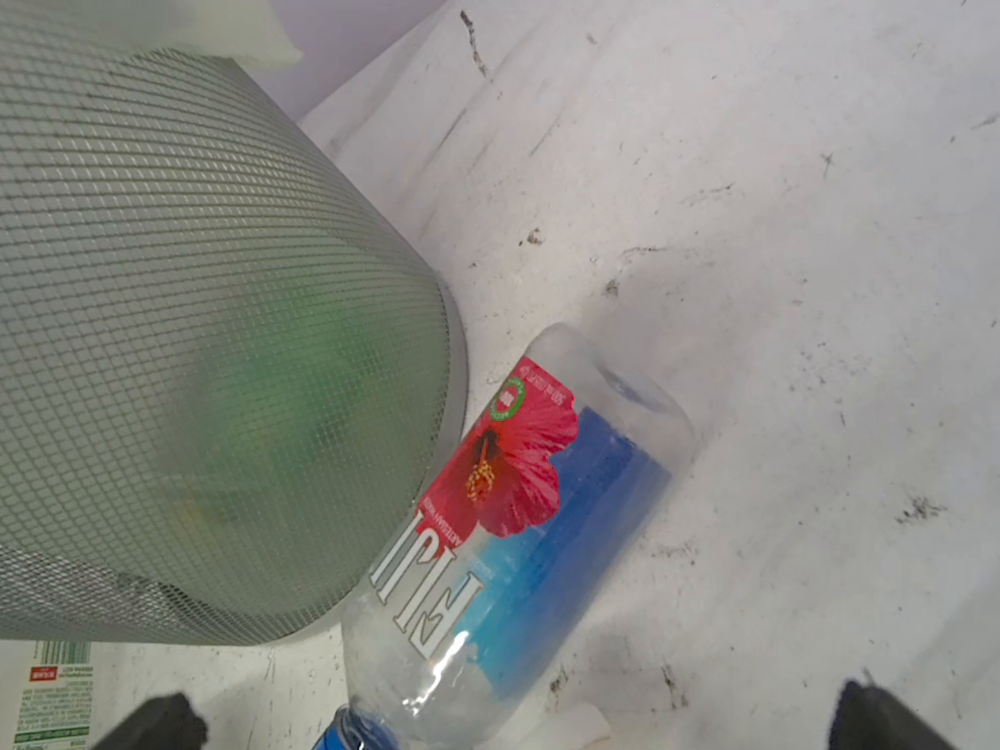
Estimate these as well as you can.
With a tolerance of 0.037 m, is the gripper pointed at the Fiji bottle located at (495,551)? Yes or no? No
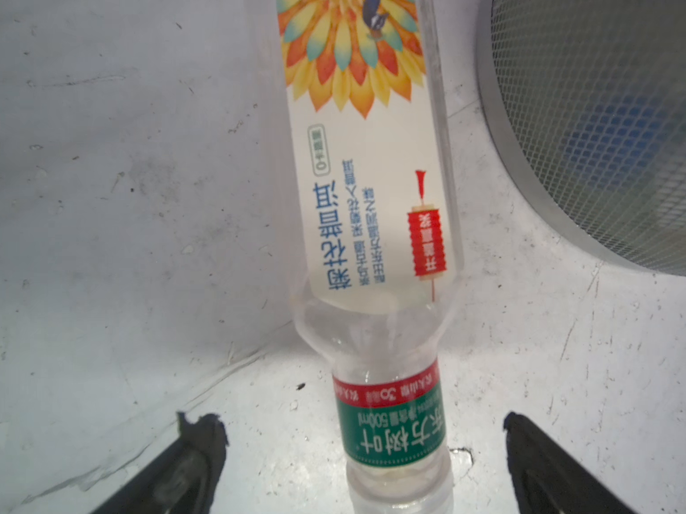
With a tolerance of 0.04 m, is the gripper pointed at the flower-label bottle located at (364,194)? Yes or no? No
